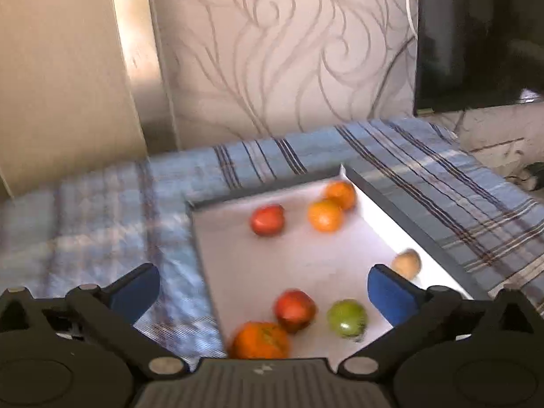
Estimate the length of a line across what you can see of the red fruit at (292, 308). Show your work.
Real span ≈ 3.0 cm
Endpoints: (279, 295), (309, 325)
Span in the image = √((309 - 279)² + (325 - 295)²) = 42 px
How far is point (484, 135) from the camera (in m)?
0.796
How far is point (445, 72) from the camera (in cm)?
55.8
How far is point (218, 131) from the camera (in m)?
0.599
